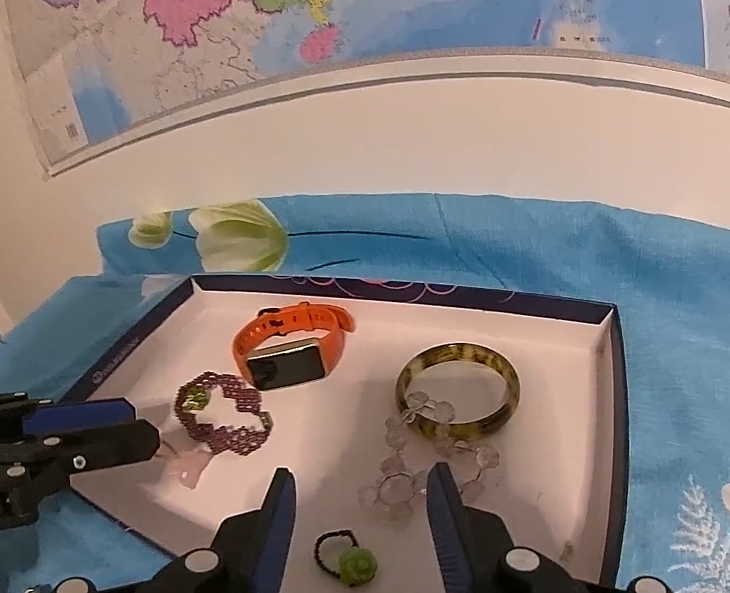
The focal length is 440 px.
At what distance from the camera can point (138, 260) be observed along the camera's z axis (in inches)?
19.35

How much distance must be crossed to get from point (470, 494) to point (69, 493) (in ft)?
0.727

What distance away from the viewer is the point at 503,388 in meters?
0.210

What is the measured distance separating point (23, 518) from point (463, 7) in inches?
13.93

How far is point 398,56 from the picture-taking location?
28.8 cm

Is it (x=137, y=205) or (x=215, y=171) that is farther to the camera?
(x=137, y=205)

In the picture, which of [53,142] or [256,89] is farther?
[53,142]

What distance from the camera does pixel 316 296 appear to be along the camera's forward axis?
0.938ft

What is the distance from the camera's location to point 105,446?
143 mm

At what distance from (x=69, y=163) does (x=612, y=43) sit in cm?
63.7

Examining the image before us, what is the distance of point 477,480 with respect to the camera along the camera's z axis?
167 millimetres

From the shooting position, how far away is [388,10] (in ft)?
0.882

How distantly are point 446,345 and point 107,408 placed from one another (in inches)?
7.10

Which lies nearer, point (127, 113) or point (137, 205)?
point (127, 113)

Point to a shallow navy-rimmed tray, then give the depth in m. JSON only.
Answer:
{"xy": [613, 420], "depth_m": 0.159}

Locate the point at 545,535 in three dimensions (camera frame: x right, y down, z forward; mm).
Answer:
(71, 89, 140)

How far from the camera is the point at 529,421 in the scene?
7.46 inches

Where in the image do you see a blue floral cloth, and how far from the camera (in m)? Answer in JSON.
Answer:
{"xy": [713, 320], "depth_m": 0.238}

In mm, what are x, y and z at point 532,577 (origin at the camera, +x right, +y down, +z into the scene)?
(31, 49, 63)
